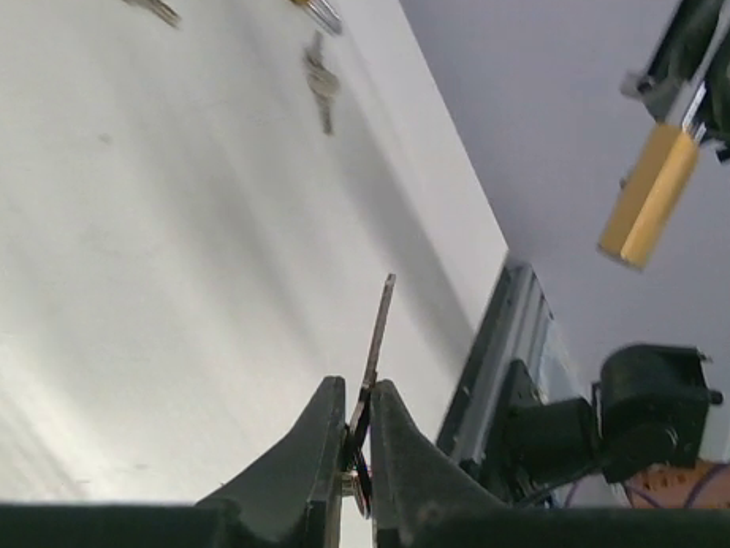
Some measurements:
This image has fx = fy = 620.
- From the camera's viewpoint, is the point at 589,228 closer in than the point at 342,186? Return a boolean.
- false
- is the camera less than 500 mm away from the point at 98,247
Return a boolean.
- true
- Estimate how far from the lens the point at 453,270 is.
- 531 mm
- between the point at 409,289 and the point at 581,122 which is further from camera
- the point at 581,122
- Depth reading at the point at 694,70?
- 201 mm
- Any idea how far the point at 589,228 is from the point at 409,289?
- 370 mm
